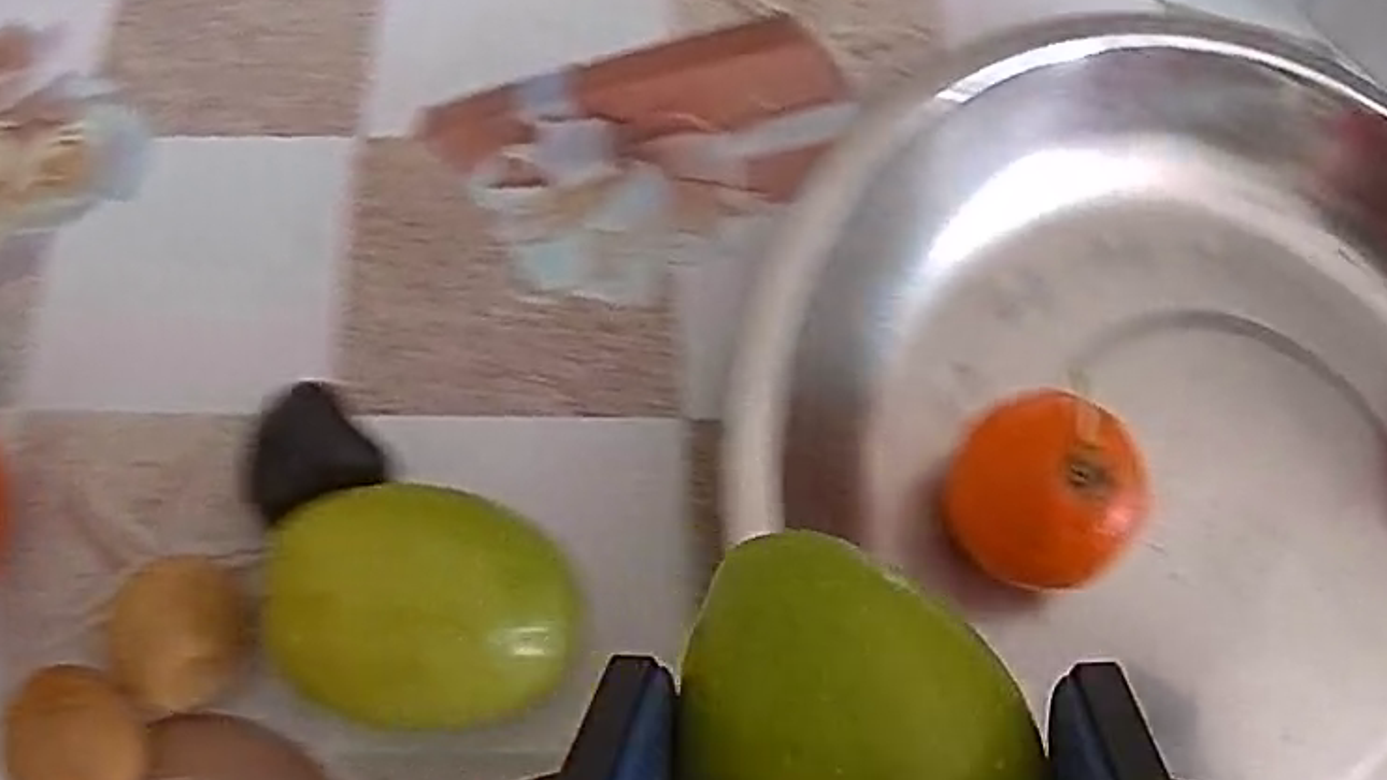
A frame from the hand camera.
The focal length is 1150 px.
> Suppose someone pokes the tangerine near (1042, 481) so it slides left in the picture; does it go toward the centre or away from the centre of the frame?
toward the centre
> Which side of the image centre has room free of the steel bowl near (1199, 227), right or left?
left
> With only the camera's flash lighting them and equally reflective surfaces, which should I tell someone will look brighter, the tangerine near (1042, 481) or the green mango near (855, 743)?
the green mango
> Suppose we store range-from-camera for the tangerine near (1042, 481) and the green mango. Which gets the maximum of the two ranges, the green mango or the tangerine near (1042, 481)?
the tangerine
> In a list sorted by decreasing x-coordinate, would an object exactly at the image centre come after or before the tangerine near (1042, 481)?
after
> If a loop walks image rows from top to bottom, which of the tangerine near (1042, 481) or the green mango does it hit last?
the green mango
